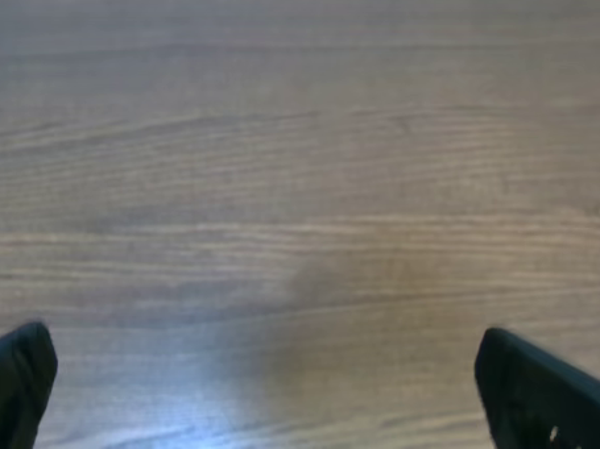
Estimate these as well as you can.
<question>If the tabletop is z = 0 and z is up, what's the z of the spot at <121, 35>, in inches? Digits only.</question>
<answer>0</answer>
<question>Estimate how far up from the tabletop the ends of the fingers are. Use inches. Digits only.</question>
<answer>10</answer>
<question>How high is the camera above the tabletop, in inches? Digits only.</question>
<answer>14</answer>
